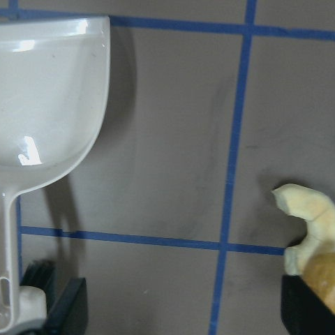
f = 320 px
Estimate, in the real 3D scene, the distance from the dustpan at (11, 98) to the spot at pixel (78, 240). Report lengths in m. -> 0.174 meters
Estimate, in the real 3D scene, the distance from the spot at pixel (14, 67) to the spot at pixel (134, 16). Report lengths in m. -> 0.135 meters
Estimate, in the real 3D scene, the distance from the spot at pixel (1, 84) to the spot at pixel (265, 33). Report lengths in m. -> 0.277 meters
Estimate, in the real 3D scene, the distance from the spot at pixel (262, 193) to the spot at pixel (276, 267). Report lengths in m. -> 0.093 meters
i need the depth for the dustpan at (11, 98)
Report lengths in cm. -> 34.0 centimeters
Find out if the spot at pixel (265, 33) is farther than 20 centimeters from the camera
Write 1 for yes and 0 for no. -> 1
